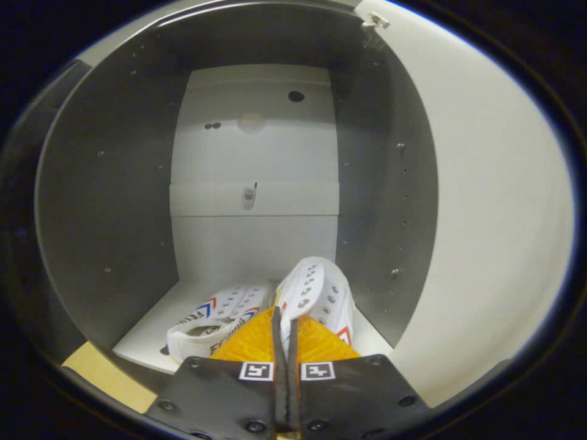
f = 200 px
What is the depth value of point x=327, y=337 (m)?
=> I'd estimate 0.097 m.
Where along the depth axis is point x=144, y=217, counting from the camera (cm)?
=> It's roughly 25.3 cm from the lens.
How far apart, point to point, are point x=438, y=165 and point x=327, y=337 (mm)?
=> roughly 169 mm
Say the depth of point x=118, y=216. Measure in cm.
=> Looks like 18.7 cm.
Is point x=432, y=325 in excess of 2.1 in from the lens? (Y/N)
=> Y
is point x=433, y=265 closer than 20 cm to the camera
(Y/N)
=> Y
